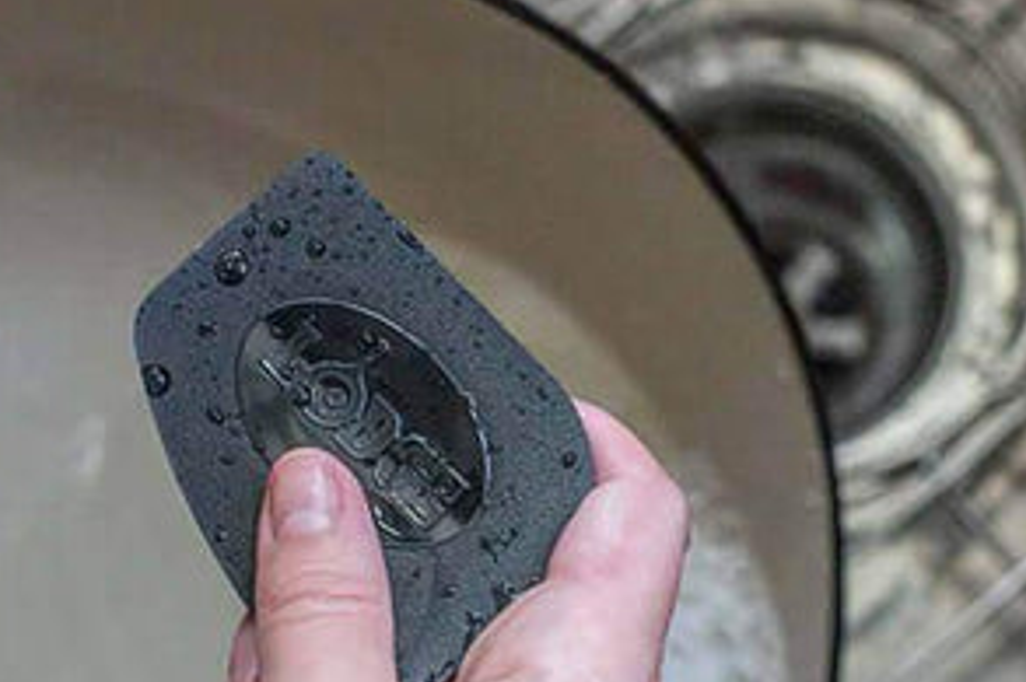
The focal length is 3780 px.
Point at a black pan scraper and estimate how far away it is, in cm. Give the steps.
Pixel: (365, 400)
Edges: (211, 239), (534, 582)
Apparent span = sqrt((534 - 211)**2 + (582 - 239)**2) = 471 px
Real span ~ 7.5 cm
Distance = focal length * real span / apparent span = 3780 * 7.5 / 471 = 60.2 cm
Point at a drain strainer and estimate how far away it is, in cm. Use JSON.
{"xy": [873, 204], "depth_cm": 83.4}
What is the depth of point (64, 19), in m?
0.72
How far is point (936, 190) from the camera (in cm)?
82.5
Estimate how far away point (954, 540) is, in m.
0.82
